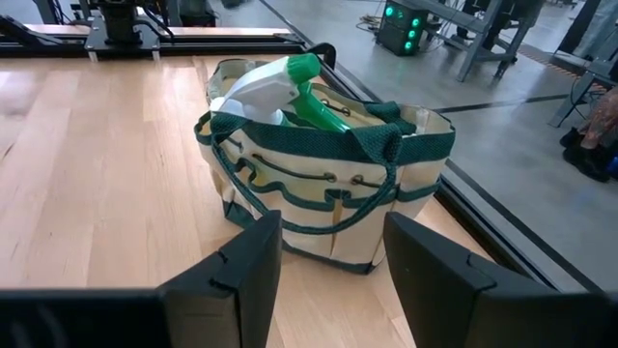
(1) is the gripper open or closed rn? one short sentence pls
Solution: The gripper is open.
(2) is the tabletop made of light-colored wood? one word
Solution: Yes
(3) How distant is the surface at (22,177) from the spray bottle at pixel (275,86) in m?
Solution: 0.33 m.
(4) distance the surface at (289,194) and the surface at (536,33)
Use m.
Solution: 4.79 m.
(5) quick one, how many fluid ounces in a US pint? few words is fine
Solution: 16 fluid ounces
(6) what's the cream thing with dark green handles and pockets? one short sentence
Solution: It's a canvas tote bag with outer pockets.
